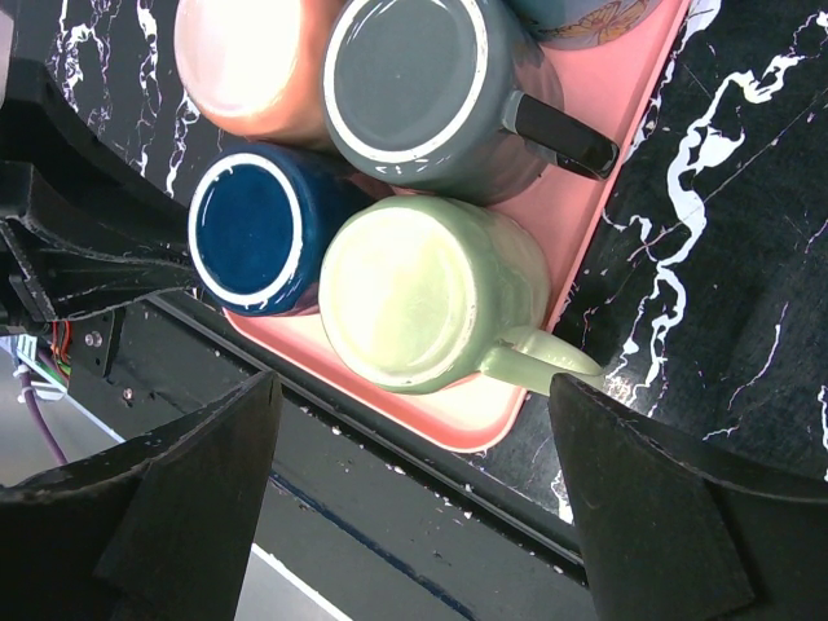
### Given the dark blue mug at x=268, y=207, is the pink tray at x=611, y=78 left or right of it in the image?
right

### Which direction, right or left, would a robot push the grey mug at x=444, y=96 to get it to the pink tray at x=611, y=78?
right

### Is the pink tray at x=611, y=78 found to the left or right of the light green mug at x=435, y=285 in this wrist-cam image?
right

### To head to the light green mug at x=435, y=285, should the pink tray at x=611, y=78 move down or up in the image?
down

### Is the light green mug at x=435, y=285 narrow enough to fit between the fingers when they open to 30 millimeters?
nope

